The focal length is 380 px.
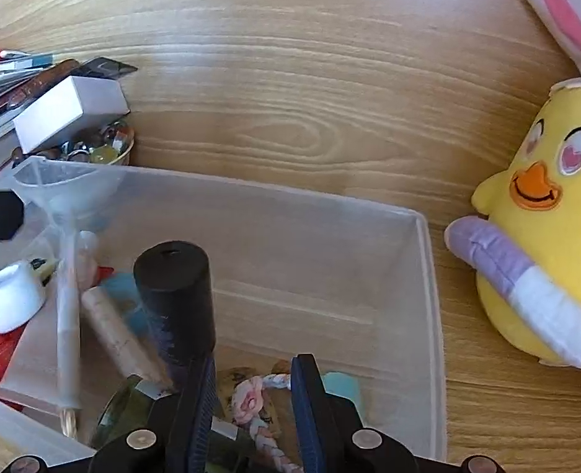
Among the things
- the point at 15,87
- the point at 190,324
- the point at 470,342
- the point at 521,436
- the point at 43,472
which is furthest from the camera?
the point at 15,87

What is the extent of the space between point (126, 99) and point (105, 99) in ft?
0.114

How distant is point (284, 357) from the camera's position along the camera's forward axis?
0.673ft

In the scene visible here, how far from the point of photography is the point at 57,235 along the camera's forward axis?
246mm

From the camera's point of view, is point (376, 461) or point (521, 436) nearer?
point (376, 461)

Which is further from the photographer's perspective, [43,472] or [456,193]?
[456,193]

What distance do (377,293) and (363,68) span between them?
163 millimetres

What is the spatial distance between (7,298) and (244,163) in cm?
21.8

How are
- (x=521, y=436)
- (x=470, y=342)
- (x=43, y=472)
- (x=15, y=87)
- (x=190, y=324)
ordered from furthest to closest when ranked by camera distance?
(x=15, y=87) > (x=470, y=342) > (x=521, y=436) > (x=190, y=324) > (x=43, y=472)

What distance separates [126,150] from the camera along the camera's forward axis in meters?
0.282

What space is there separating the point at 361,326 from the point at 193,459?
169mm

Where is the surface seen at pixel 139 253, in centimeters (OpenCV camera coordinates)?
(-10.5, 1.1, 25.2)

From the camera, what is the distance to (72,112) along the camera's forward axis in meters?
0.239

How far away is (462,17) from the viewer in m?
0.223

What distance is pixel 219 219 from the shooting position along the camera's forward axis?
22.0 cm

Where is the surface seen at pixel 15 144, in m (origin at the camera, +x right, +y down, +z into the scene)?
(-0.237, -0.087, 0.266)

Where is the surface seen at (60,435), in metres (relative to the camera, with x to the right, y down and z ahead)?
(-0.067, 0.058, 0.087)

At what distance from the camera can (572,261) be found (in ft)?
0.496

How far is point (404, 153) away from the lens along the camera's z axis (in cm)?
29.5

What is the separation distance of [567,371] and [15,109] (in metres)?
0.469

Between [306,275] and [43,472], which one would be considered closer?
[43,472]

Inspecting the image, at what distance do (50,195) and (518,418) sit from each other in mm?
344

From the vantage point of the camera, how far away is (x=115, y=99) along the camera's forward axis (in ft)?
0.944
